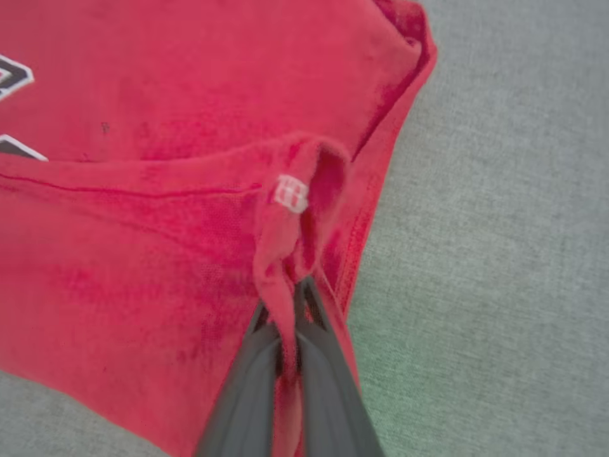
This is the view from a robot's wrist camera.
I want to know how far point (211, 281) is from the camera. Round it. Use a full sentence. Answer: The depth of point (211, 281) is 12 cm.
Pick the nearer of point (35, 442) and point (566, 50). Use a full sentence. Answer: Of point (35, 442) and point (566, 50), the shallower in depth is point (35, 442).
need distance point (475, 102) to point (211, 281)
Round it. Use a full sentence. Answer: Taking depth into account, point (475, 102) and point (211, 281) are 16 cm apart.
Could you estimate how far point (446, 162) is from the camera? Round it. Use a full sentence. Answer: From the viewpoint of this photo, point (446, 162) is 15 cm away.
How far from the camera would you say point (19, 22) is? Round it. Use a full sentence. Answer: The distance between the lens and point (19, 22) is 14 cm.
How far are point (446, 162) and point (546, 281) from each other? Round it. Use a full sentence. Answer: As the crow flies, point (446, 162) to point (546, 281) is 7 cm.
